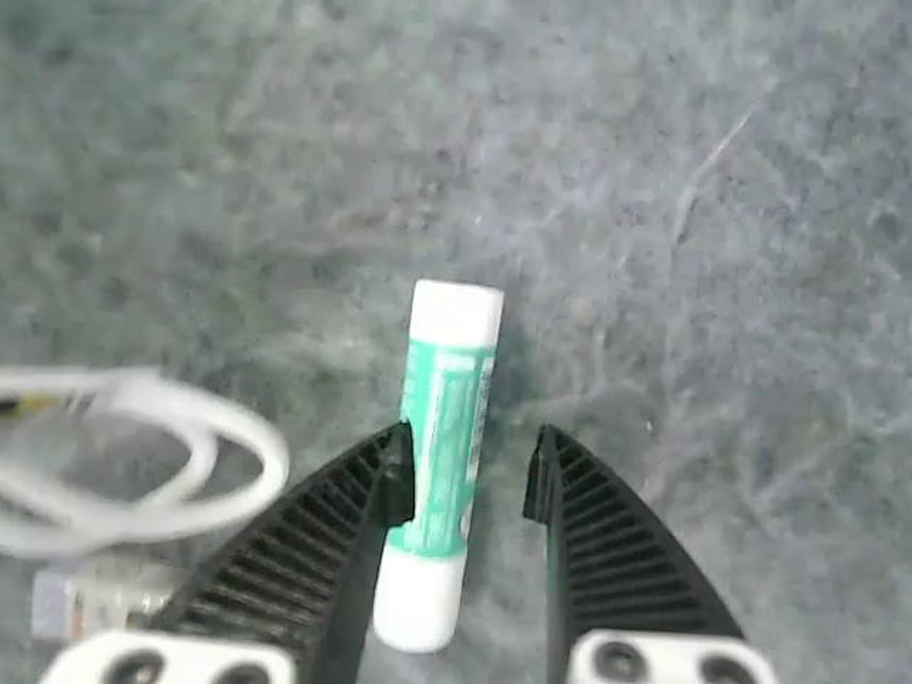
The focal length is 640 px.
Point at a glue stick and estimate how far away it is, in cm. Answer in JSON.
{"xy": [445, 476], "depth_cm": 13.9}
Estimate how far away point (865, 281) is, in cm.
15.0
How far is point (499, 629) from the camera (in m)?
0.159
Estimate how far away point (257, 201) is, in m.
0.157
